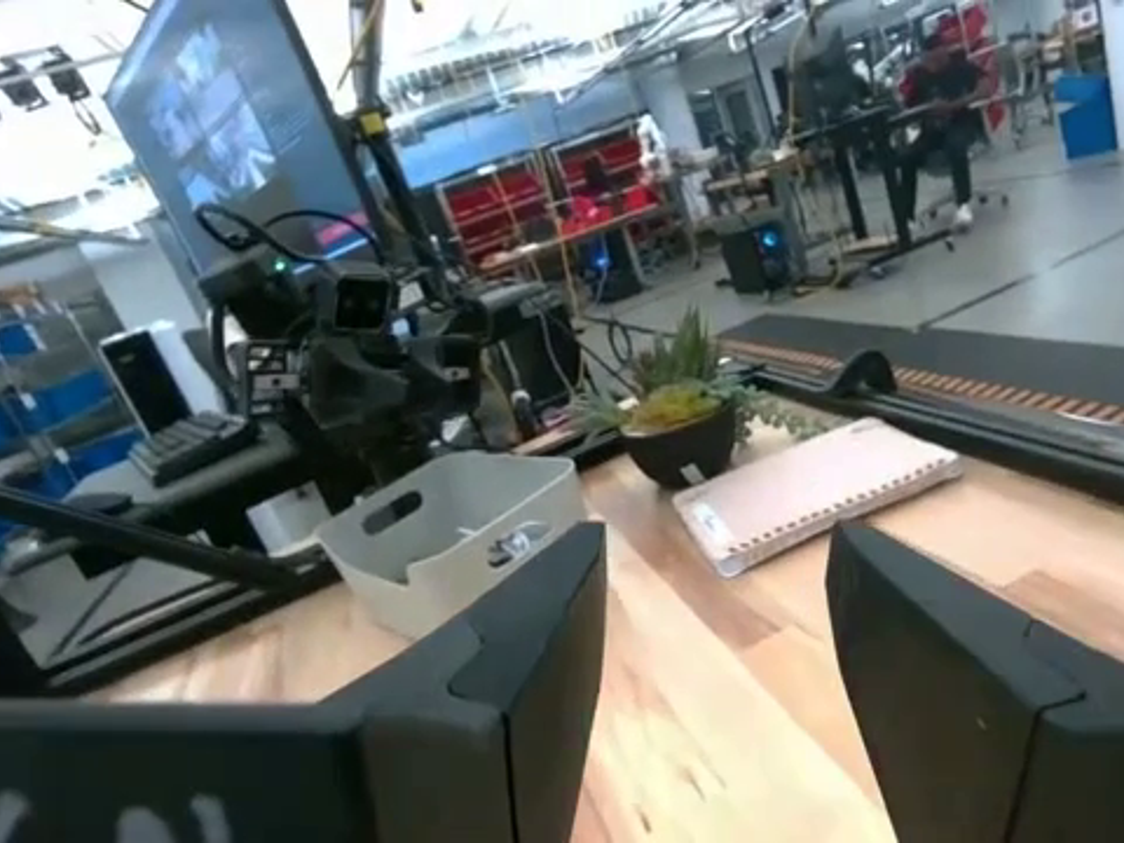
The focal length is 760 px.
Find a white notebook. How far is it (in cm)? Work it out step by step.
Location: (862, 467)
Edge pixels: (697, 538), (917, 440)
Apparent span = sqrt((917 - 697)^2 + (538 - 440)^2) = 241 px
Real span ≈ 18.0 cm
Distance = focal length * real span / apparent span = 760 * 18.0 / 241 = 56.8 cm
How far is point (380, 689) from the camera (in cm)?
6.0
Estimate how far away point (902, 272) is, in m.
5.108
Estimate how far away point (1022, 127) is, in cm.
562.6
